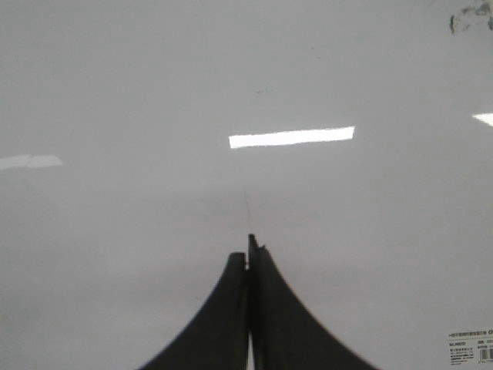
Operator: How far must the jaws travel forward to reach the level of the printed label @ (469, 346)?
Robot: 13 cm
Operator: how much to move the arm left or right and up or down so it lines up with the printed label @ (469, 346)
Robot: 17 cm right; 15 cm down
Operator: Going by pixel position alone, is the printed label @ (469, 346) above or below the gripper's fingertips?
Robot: below
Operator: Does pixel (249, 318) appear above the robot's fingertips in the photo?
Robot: no
